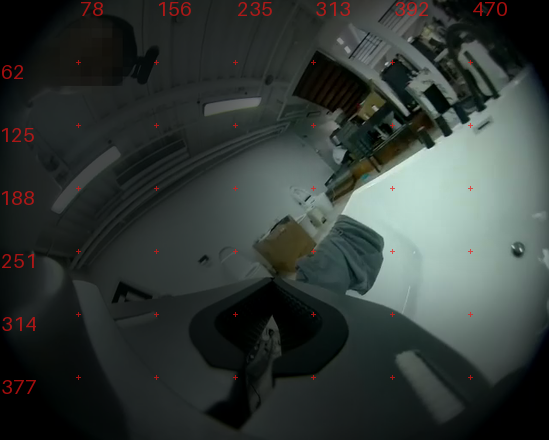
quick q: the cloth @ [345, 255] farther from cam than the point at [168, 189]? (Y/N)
N

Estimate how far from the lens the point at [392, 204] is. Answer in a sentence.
Measured from the camera, the point at [392, 204] is 1.6 feet away.

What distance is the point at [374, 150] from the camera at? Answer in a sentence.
The estimated depth of the point at [374, 150] from the camera is 6.3 feet.

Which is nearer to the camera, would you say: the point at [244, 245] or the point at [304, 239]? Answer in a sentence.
Between the point at [244, 245] and the point at [304, 239], the lens is nearest to the point at [304, 239].

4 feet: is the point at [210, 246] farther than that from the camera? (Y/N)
Y

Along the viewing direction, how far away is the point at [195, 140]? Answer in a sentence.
Seen from the camera, the point at [195, 140] lies at a depth of 6.7 feet.

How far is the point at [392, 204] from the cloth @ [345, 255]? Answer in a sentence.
Going straight from the point at [392, 204] to the cloth @ [345, 255] covers 1.2 feet.

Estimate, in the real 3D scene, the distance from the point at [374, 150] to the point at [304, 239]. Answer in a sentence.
The segment joining the point at [374, 150] and the point at [304, 239] has a length of 6.9 feet.

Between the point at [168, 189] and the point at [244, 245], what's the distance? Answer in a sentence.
The segment joining the point at [168, 189] and the point at [244, 245] has a length of 6.0 feet.

